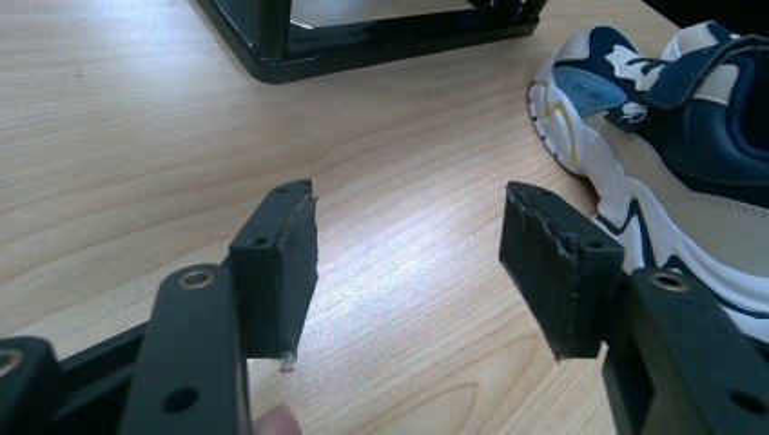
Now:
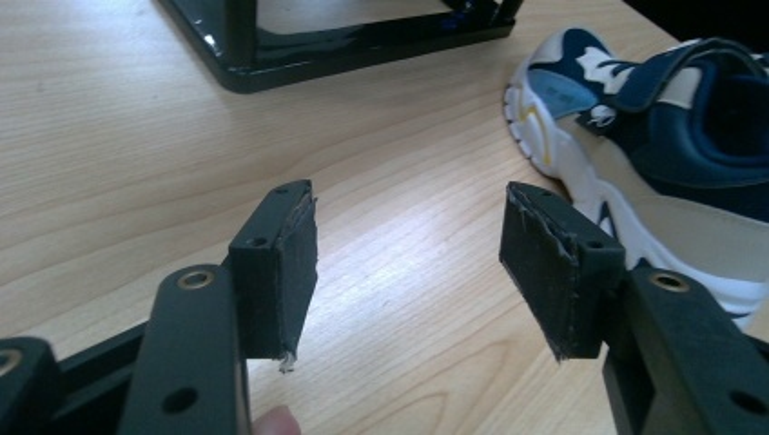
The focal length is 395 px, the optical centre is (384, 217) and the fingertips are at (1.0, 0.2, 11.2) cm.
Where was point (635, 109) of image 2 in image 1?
[669, 105]
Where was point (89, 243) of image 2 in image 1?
[129, 225]
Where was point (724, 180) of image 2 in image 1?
[764, 177]
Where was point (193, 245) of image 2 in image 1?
[226, 231]
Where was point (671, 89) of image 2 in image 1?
[708, 86]
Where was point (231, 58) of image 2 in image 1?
[262, 49]
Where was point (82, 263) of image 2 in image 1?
[115, 246]
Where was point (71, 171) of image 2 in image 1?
[109, 155]
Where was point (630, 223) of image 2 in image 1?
[661, 221]
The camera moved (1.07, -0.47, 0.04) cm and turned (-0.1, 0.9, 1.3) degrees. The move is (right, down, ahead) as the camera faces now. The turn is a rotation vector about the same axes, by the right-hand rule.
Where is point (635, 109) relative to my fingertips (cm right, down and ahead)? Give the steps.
In image 1: (669, 105)
Lens distortion: small
With the camera's turn undone = (669, 105) rotated by (0.1, -0.9, -1.3) degrees = (657, 99)
Disparity in x = 657 - 635 = 22 px
Pixels from centre = 657 - 384 = 273 px
Depth = (focal length · move right - pixels from centre · move ahead) / disparity = (395 · 1.07 - 273 · 0.04) / 22 = (422.65 - 10.92) / 22 = 411.73 / 22 = 18.7 cm
Right of the camera = (x - centre x) · depth / focal length = (635 - 384) · 18.7 / 395 = 11.9 cm
Down from the camera = (y - centre y) · depth / focal length = (109 - 217) · 18.7 / 395 = -5.1 cm
Offset = (right, down, depth) - fingertips = (11.9, -5.1, 18.7) - (1.0, 0.2, 11.2) = (10.9, -5.3, 7.5) cm
If I closed now, would that point be between the fingertips? no
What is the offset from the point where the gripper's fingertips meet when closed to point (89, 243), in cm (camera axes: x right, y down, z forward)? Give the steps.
In image 1: (129, 225)
Lens distortion: small
With the camera's turn undone = (129, 225) rotated by (0.1, -0.9, -1.3) degrees = (120, 230)
Disparity in x = 120 - 89 = 31 px
Pixels from centre = 120 - 384 = -264 px
Depth = (focal length · move right - pixels from centre · move ahead) / disparity = (395 · 1.07 - (-264) · 0.04) / 31 = (422.65 - (-10.56)) / 31 = 433.21 / 31 = 14.0 cm
Right of the camera = (x - centre x) · depth / focal length = (89 - 384) · 14.0 / 395 = -10.5 cm
Down from the camera = (y - centre y) · depth / focal length = (243 - 217) · 14.0 / 395 = 0.9 cm
Offset = (right, down, depth) - fingertips = (-10.5, 0.9, 14.0) - (1.0, 0.2, 11.2) = (-11.5, 0.7, 2.8) cm
If I closed now, would that point be between the fingertips? no
